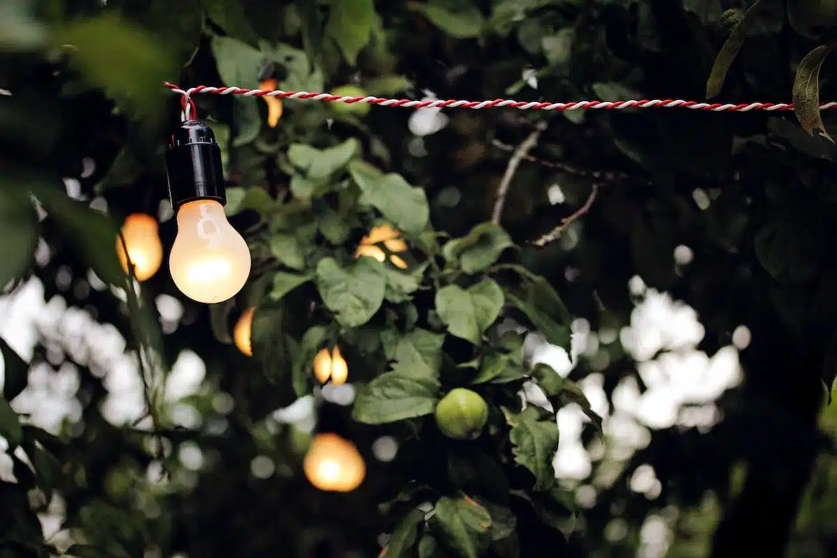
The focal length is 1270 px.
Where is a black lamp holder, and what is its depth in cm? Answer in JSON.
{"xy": [194, 164], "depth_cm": 91.8}
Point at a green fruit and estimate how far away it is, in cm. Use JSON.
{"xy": [461, 414], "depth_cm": 110.1}
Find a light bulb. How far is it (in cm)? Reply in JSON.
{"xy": [208, 254], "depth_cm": 92.2}
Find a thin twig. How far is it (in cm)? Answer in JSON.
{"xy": [142, 347], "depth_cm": 86.5}
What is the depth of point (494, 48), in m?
1.52
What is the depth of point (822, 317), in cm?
128.1
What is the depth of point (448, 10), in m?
1.37
